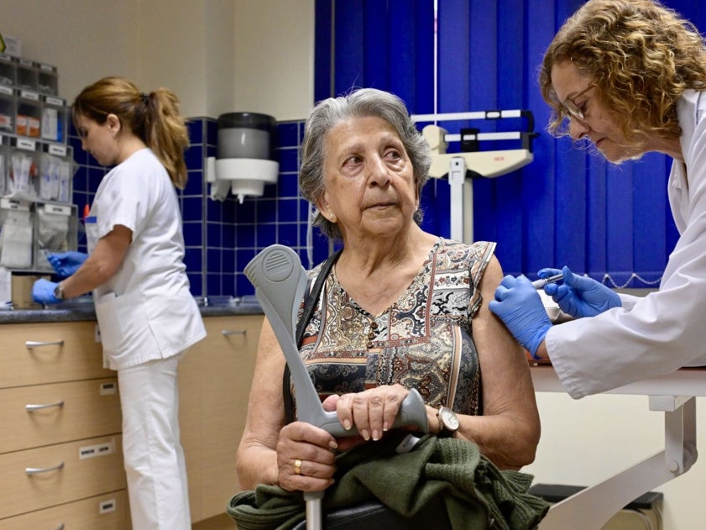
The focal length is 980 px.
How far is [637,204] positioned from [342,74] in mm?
1367

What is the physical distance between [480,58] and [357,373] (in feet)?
8.23

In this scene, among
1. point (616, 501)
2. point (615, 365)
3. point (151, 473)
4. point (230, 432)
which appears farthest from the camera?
point (230, 432)

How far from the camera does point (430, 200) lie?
12.8 ft

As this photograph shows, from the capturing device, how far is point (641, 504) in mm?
3165

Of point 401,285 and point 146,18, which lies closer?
point 401,285

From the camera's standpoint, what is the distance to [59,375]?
287 cm

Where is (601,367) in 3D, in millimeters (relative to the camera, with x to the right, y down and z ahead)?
(384, 158, 1496)

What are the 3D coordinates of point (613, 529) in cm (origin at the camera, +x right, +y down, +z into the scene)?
(90, 91, 332)

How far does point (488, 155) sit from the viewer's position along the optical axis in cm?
357

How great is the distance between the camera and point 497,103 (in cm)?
379

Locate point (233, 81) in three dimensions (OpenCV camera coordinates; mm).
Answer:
(-519, -799, 4348)

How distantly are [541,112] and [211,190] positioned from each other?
143cm

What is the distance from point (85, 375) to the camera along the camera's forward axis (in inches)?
116

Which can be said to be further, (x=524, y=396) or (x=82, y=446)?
(x=82, y=446)

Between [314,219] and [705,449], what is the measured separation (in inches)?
77.4

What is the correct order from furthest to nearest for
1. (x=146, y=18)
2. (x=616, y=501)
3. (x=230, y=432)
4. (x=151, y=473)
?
(x=146, y=18) → (x=230, y=432) → (x=151, y=473) → (x=616, y=501)

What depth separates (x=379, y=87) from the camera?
4011 millimetres

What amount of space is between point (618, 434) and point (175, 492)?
1519 mm

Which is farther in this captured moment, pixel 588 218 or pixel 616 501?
pixel 588 218

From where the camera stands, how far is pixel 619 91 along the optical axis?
156 centimetres

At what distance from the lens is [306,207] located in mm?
4134

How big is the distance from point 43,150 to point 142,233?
0.86 m
